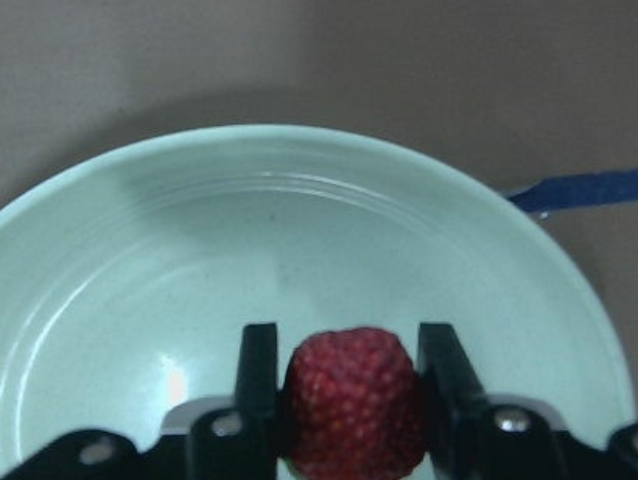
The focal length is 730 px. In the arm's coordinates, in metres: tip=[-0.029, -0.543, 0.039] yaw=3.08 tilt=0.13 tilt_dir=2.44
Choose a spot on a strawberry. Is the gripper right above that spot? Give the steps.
Strawberry: at (350, 396)
Going straight down, the gripper lands at: (351, 364)
Offset right in the picture ≈ -0.005 m
Offset up in the picture ≈ 0.009 m, after correcting for the viewing angle (in raw pixels, the point is below the landing spot)
Picture right, in the arm's axes = (cos(yaw), sin(yaw)) = (cos(3.08), sin(3.08)) = (-0.998, 0.062)
Picture up, in the arm's axes = (-sin(yaw), cos(yaw)) = (-0.062, -0.998)
Move = offset right × picture right + offset up × picture up = -0.005 × (-0.998, 0.062) + 0.009 × (-0.062, -0.998) = (0.004, -0.009) m
New position = tip + move = (-0.029, -0.543) + (0.004, -0.009) = (-0.025, -0.552) m
Distance to move = √(0.004² + (-0.009)²) = 0.010 m
Lined up (within 0.02 m)? 0.010 < 0.02, so yes
